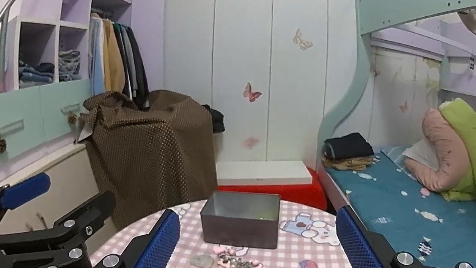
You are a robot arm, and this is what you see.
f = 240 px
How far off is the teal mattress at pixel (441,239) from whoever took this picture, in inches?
Approx. 28.6 inches
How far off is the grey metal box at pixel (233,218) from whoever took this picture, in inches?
Approx. 15.9 inches
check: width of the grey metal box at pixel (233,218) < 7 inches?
Yes
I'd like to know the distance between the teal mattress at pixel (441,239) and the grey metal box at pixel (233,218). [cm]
Approx. 94.8 centimeters
